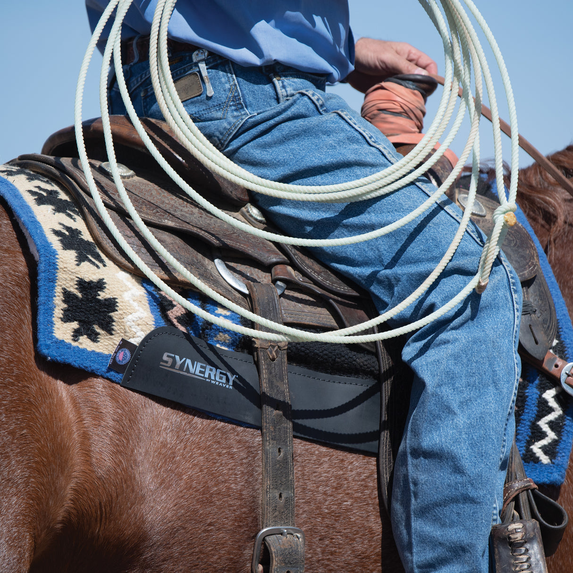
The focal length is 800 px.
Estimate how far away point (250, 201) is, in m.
1.120
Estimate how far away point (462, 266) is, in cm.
99.6
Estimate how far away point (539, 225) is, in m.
1.296
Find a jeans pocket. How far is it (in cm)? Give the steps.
Pixel: (205, 105)
Edges: (149, 80), (248, 114)
Span in pixels = sqrt((248 - 149)^2 + (114 - 80)^2) = 105 px
Actual span ≈ 14.1 cm
Depth = focal length * actual span / span in pixels = 800 * 14.1 / 105 = 107.4 cm
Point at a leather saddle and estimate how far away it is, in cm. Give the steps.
Pixel: (260, 256)
Edges: (23, 155), (541, 360)
Span in pixels = sqrt((541 - 23)^2 + (360 - 155)^2) = 557 px
Actual span ≈ 73.5 cm
Depth = focal length * actual span / span in pixels = 800 * 73.5 / 557 = 105.6 cm
